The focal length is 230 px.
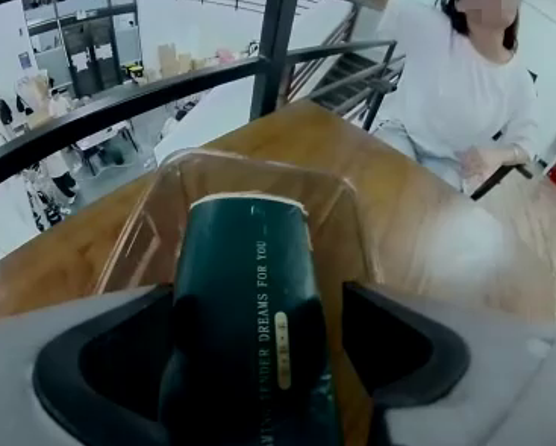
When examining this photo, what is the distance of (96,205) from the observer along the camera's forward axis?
0.703 feet

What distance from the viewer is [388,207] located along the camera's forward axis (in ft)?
0.990

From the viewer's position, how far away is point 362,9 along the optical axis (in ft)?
10.500

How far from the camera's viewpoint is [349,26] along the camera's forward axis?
135.43 inches

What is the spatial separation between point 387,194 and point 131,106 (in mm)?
390

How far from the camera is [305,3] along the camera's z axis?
11.569ft

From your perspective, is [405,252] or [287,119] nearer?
[405,252]

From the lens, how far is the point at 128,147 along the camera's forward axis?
4552 millimetres

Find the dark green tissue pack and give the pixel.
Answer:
(243, 248)

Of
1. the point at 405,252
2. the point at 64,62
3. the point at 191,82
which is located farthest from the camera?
the point at 64,62

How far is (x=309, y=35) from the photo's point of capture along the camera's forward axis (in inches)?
114.09

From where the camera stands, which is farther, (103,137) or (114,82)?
(114,82)

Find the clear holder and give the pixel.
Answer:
[131,238]

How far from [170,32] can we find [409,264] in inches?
338.79

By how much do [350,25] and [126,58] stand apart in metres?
7.127

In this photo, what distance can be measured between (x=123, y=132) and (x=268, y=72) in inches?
228.12

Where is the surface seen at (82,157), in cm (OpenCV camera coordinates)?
(-422.7, -124.3, 384.8)

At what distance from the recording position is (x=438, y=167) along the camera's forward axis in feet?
2.432

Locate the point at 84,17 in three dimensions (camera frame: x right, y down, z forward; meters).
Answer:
(-5.456, -5.405, 3.453)
